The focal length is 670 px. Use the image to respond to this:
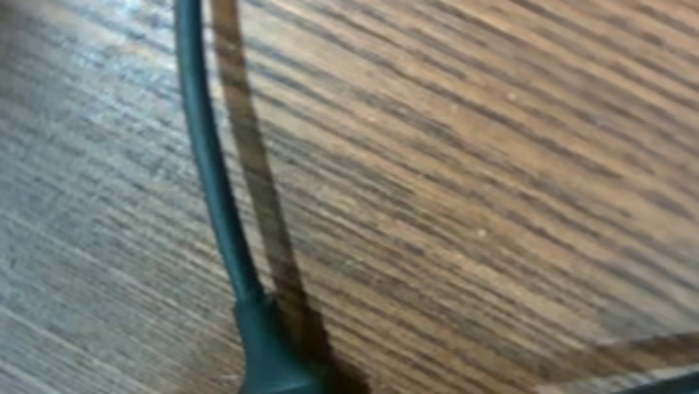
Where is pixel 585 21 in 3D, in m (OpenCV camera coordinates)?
(0.032, -0.024, 0.092)

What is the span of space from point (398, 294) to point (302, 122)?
1.14 inches

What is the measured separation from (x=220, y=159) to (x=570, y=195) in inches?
1.97

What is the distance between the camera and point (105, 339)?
0.342 ft

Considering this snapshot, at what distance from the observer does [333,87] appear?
0.318 feet

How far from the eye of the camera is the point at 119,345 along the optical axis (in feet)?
0.342

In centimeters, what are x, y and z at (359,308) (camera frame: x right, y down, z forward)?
(0.2, 1.7, 9.9)

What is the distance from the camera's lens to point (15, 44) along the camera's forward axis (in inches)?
4.04

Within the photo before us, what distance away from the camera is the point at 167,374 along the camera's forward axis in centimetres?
10.3

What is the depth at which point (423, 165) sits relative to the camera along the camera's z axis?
3.78 inches

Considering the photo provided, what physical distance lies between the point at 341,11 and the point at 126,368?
2.54 inches

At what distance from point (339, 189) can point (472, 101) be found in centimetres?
2.3

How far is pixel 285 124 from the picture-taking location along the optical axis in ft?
0.322

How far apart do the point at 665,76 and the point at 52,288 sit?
0.096 metres

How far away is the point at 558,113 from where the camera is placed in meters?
0.093

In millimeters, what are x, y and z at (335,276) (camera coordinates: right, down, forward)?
(-2, 12, 99)

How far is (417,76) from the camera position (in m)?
0.095

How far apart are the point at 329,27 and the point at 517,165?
0.033 meters
